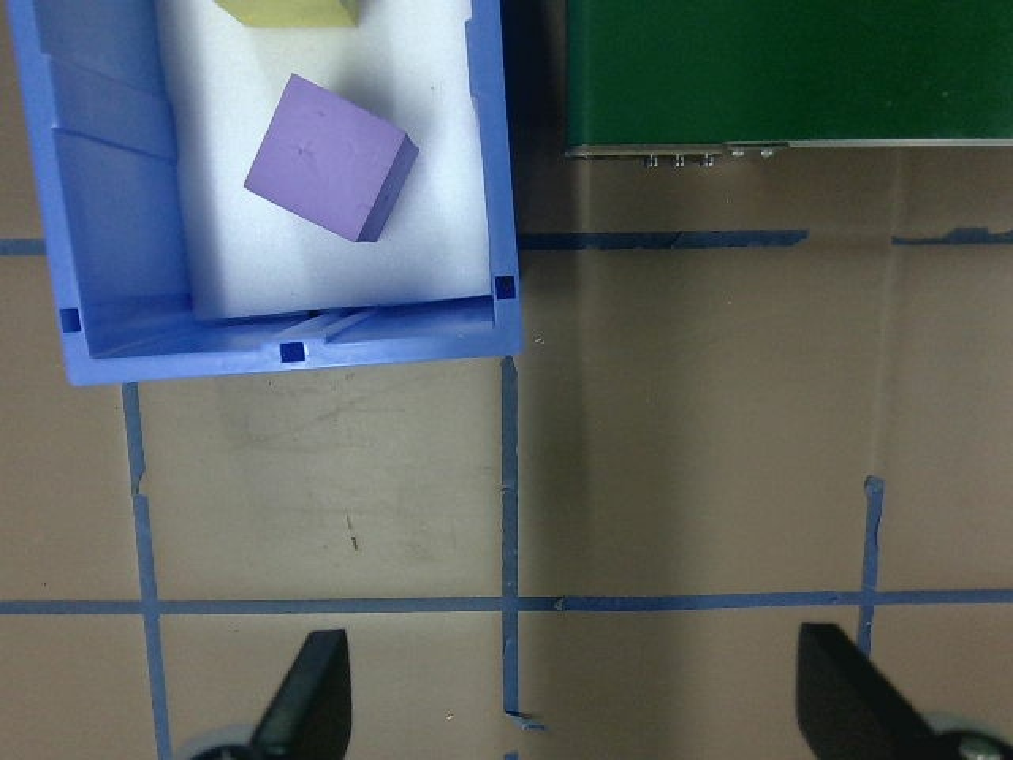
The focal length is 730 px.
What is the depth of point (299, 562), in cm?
48.8
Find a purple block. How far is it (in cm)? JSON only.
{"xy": [333, 162], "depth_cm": 35.1}
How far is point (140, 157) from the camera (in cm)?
37.4
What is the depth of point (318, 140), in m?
0.35
